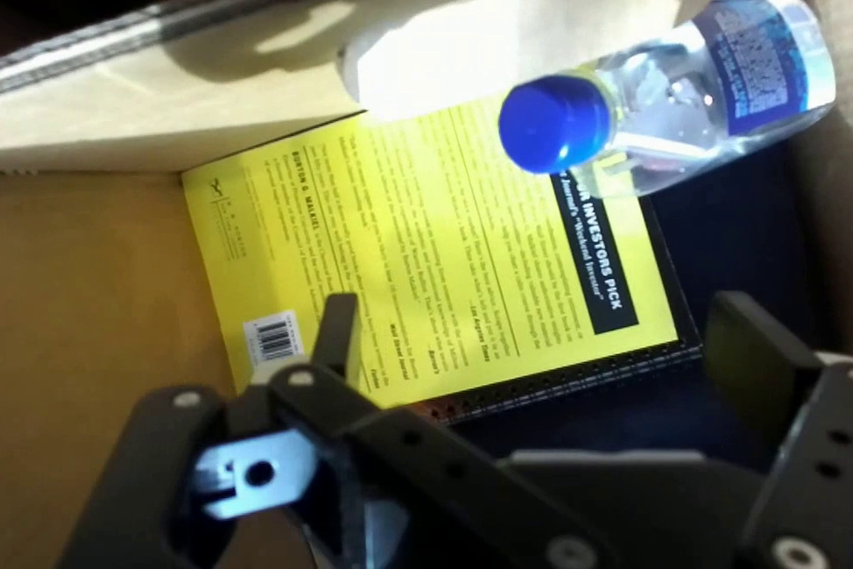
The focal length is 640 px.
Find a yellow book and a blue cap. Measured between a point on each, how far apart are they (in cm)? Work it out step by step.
Yellow book: pixel (496, 266), depth ≈ 29.7 cm
Blue cap: pixel (554, 121), depth ≈ 18.6 cm
Difference in the image plane ≈ 4.4 cm
Depth difference = 29.7 - 18.6 = 11.1 cm
Straight-line distance = √(difference in the image plane² + depth difference²) = √(4.4² + 11.1²) = 11.9 cm
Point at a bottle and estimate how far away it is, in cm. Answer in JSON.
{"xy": [636, 121], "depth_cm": 20.3}
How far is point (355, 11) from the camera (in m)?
0.129
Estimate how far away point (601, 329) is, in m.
0.290
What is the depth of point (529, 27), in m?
0.164
